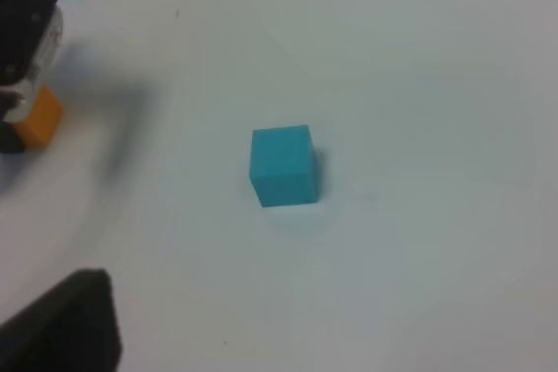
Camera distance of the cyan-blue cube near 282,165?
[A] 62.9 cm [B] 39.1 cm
[B] 39.1 cm
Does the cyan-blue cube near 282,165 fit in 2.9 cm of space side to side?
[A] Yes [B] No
[B] No
